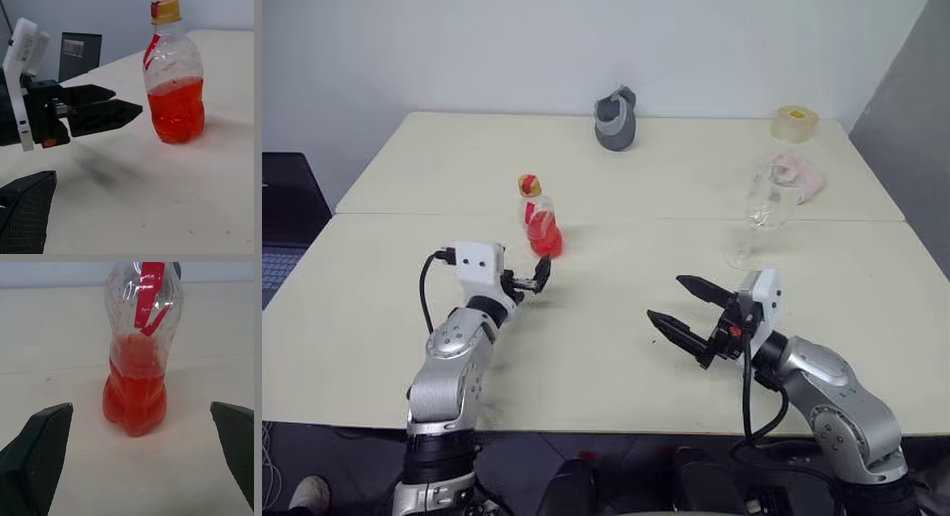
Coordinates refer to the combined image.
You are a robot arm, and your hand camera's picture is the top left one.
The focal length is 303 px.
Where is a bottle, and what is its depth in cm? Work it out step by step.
Position in the image: (174, 81)
Endpoints: (143, 72), (202, 70)
Span in the image = sqrt((202 - 143)^2 + (72 - 70)^2) = 59 px
Actual span ≈ 6.6 cm
Depth = focal length * actual span / span in the image = 303 * 6.6 / 59 = 33.9 cm
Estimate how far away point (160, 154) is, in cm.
36.6
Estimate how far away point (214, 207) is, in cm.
27.6
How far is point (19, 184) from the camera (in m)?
0.084
